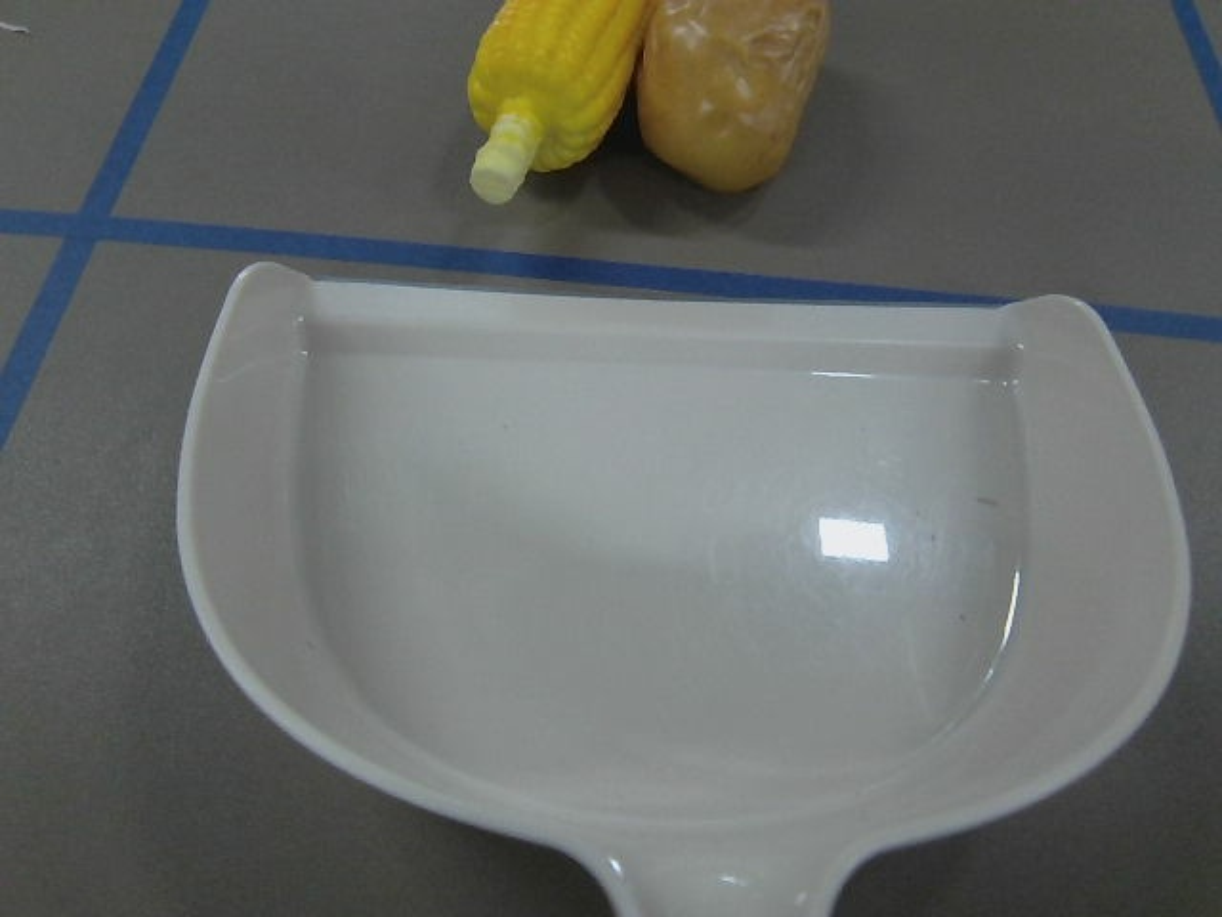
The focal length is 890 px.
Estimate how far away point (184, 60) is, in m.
0.325
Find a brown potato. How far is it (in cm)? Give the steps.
Location: (728, 71)
Opposite edges: (638, 95), (808, 95)
Apparent size = 808 - 638 = 170 px
Real size ≈ 5.6 cm
Depth = focal length * real size / apparent size = 890 * 5.6 / 170 = 29.3 cm
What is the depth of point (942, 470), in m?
0.253
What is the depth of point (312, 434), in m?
0.250
